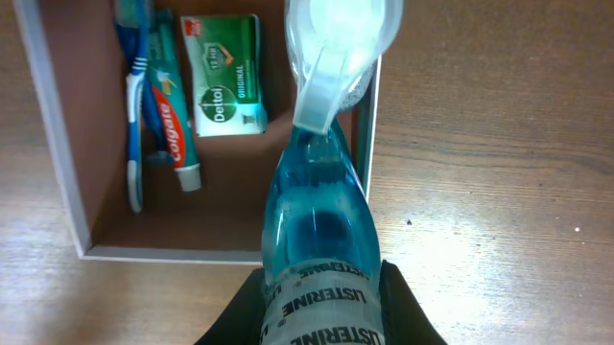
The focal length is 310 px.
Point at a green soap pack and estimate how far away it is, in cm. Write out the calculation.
Pixel: (221, 36)
Endpoints: (193, 77), (257, 72)
Size in the image = sqrt((257 - 193)**2 + (77 - 72)**2) = 64 px
Actual size ~ 4.8 cm
Distance from the camera = focal length * actual size / size in the image = 310 * 4.8 / 64 = 23.2 cm
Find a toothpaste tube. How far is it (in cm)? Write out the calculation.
Pixel: (163, 66)
Endpoints: (155, 22), (186, 191)
Size in the image = sqrt((186 - 155)**2 + (191 - 22)**2) = 172 px
Actual size ~ 13.7 cm
Distance from the camera = focal length * actual size / size in the image = 310 * 13.7 / 172 = 24.7 cm
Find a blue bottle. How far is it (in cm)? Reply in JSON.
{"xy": [320, 245], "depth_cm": 8.6}
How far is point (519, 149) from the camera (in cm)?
28.2
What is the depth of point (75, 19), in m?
0.194
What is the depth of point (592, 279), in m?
0.328
